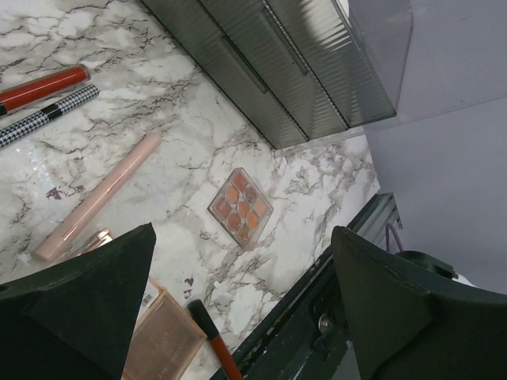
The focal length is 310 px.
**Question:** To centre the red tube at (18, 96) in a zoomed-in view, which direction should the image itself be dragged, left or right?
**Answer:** right

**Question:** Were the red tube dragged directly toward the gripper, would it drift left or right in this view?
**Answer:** right

